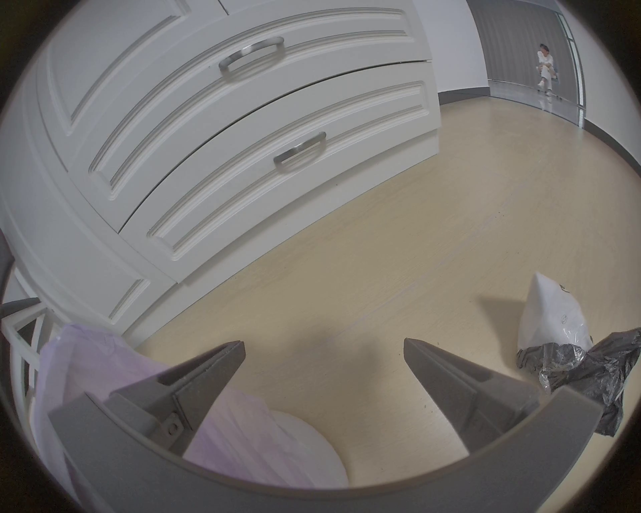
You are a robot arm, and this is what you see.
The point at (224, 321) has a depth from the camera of 323mm.
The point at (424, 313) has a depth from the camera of 194mm.
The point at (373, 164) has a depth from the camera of 361mm.
